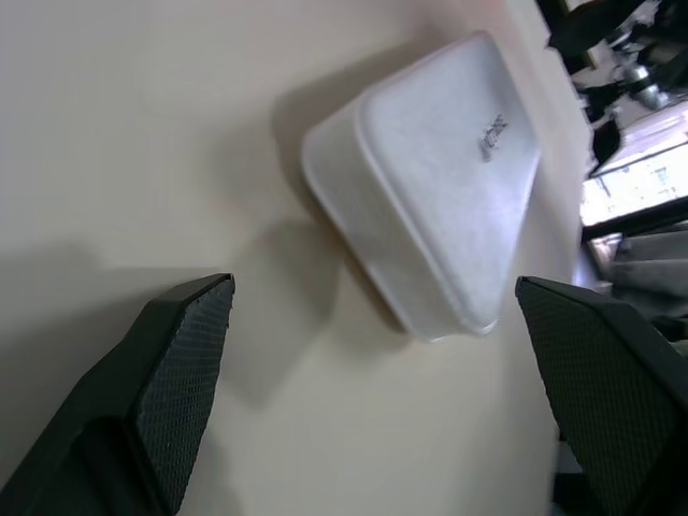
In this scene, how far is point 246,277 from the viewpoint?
107 mm

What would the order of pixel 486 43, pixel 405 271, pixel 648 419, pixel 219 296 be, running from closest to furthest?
pixel 648 419
pixel 219 296
pixel 405 271
pixel 486 43

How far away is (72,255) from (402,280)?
0.270 ft

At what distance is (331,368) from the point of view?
0.391 ft

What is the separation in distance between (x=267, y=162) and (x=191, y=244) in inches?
1.41

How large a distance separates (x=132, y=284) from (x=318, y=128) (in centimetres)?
6.2

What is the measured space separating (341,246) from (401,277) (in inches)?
0.90

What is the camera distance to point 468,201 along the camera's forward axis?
132 millimetres

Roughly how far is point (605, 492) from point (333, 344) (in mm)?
72

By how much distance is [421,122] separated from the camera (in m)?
0.125

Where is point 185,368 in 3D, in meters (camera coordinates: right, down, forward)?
(-0.027, 0.018, 0.071)

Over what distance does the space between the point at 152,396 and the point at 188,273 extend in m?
0.040

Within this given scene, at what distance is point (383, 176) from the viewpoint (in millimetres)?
109

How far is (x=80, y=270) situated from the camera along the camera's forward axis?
0.269ft

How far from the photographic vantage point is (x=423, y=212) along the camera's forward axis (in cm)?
11.3

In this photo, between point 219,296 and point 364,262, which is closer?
point 219,296

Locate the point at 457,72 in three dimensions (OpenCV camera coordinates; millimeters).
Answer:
(43, -71, 159)

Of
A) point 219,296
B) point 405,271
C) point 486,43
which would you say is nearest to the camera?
point 219,296

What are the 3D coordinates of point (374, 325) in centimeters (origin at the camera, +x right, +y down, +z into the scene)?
(1.0, 2.1, 13.7)

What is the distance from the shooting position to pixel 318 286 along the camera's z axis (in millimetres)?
124

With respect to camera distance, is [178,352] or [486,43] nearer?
[178,352]

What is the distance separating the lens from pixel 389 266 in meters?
0.123

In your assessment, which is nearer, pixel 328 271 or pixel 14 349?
pixel 14 349
